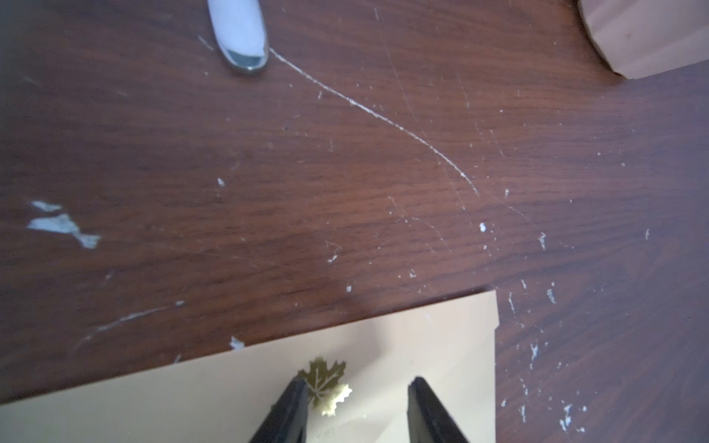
1. How far must I translate sideways so my jaws align with the envelope at (205,399)? A rough figure will do.
Left: 2 inches
